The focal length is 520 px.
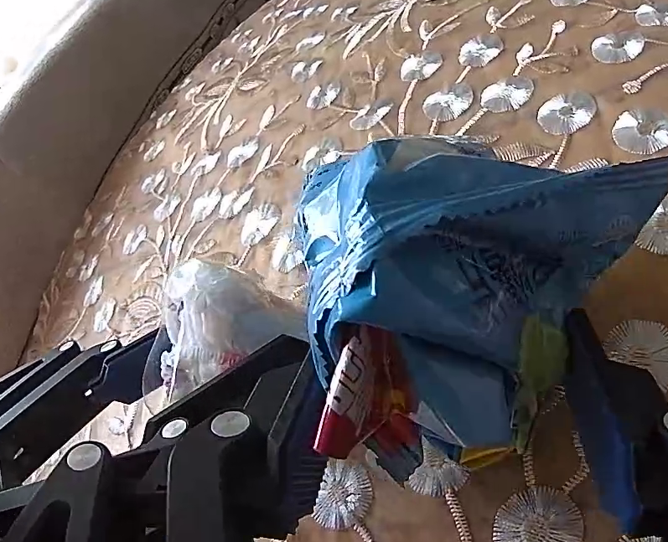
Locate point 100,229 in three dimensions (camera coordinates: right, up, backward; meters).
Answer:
(-0.184, 0.025, -0.372)

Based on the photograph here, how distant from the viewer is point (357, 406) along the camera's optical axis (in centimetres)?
8.8

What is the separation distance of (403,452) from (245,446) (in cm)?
3.9

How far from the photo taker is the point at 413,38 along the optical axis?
0.273m

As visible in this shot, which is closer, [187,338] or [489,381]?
[489,381]

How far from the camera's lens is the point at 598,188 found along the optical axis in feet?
0.310

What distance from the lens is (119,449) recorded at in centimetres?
22.5

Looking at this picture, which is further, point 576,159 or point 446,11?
point 446,11

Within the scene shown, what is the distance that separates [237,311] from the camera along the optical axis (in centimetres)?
15.0

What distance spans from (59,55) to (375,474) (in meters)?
0.479

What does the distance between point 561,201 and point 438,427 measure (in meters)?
0.050

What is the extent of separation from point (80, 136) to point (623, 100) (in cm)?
44.7

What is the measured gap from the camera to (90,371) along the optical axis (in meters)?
0.167

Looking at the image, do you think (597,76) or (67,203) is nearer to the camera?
(597,76)

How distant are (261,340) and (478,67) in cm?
16.5

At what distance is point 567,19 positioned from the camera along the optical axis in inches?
8.28

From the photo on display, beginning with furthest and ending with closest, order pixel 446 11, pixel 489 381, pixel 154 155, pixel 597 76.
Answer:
pixel 154 155
pixel 446 11
pixel 597 76
pixel 489 381

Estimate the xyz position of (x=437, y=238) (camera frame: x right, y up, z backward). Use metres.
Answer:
(0.019, 0.006, -0.092)

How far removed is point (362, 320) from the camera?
3.39 inches

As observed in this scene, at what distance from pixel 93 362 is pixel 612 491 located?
0.531ft

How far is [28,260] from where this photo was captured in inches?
14.77

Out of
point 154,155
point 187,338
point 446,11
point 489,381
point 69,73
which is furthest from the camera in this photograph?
point 69,73

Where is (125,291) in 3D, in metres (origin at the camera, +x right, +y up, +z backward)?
(-0.128, -0.016, -0.296)
